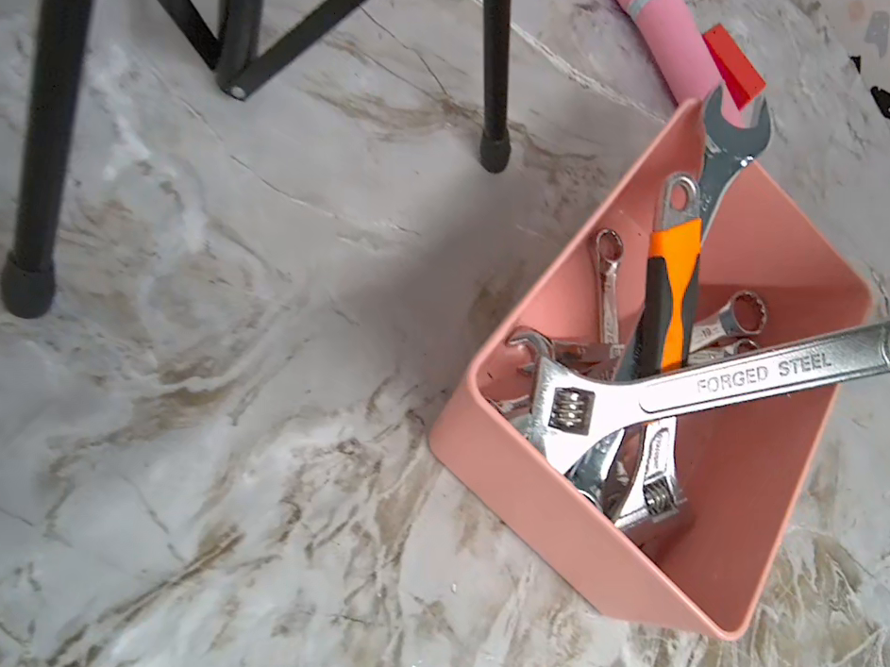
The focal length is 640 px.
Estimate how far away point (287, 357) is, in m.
0.298
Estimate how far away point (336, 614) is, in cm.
27.6
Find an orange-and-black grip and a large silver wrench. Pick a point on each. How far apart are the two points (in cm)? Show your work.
Orange-and-black grip: at (673, 267), depth: about 31.6 cm
Large silver wrench: at (584, 408), depth: about 30.4 cm
Difference in the image plane: about 8.0 cm
Depth difference = 31.6 - 30.4 = 1.2 cm
Straight-line distance = sqrt(difference in the image plane^2 + depth difference^2) = sqrt(8.0^2 + 1.2^2) = 8.1 cm
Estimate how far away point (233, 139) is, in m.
0.316
